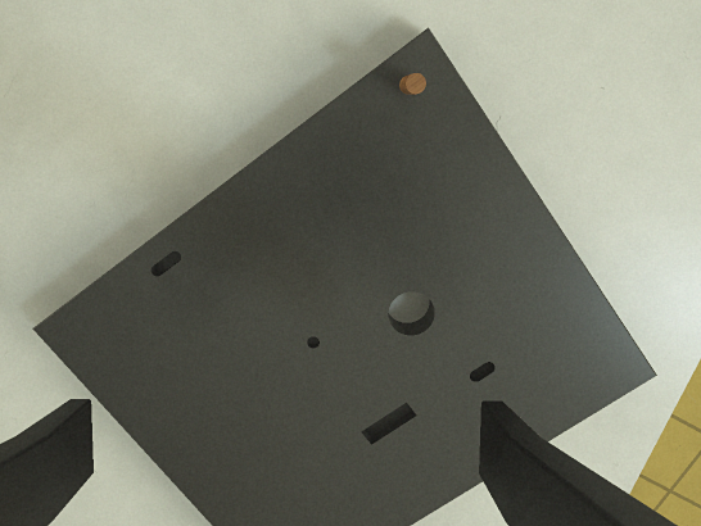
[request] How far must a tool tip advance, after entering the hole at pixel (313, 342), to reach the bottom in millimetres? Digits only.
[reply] 3
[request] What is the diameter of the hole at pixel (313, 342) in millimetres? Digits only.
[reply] 4
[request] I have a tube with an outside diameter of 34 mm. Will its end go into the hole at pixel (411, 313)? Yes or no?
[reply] no
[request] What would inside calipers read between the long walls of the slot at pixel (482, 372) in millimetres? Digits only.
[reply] 5
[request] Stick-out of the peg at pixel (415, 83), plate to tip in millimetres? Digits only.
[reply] 18
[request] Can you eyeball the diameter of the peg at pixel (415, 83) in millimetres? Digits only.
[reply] 6
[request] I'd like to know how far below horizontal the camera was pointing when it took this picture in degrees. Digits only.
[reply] 75
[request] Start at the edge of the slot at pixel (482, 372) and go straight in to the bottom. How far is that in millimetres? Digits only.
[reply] 4
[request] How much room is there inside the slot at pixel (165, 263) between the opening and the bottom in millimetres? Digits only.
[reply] 5
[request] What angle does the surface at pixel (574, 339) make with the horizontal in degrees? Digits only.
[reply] 0
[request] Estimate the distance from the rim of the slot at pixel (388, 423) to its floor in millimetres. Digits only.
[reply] 5
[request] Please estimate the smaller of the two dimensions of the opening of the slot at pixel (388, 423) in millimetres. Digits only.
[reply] 7
